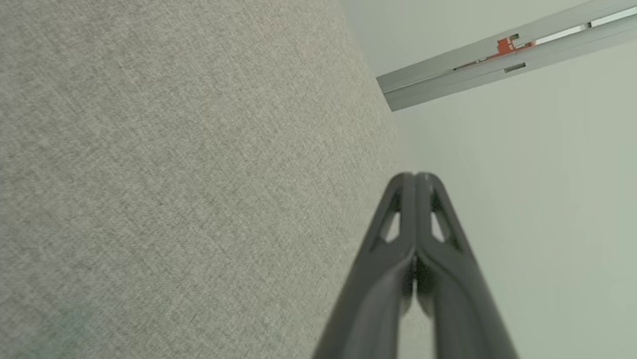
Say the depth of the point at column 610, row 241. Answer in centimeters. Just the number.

75.0

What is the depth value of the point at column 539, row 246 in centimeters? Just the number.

81.3

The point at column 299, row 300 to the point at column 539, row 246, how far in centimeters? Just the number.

73.6

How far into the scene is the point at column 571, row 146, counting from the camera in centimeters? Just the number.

68.5

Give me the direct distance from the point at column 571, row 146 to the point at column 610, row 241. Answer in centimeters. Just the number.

22.9

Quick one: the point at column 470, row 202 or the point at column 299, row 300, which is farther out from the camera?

point at column 470, row 202

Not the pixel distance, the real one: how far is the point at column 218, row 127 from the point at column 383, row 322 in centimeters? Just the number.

16.8

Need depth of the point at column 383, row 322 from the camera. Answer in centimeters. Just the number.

6.8

